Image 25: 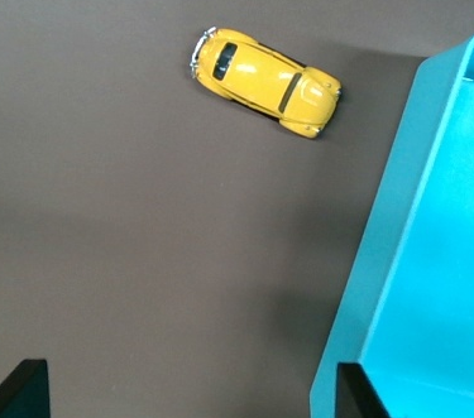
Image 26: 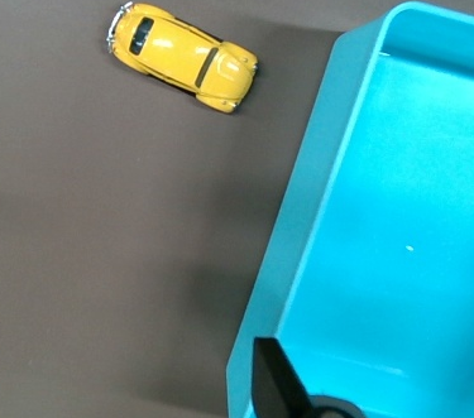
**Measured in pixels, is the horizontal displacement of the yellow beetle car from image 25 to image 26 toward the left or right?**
left

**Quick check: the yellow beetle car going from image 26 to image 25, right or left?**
right

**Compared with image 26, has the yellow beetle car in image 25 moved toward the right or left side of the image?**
right

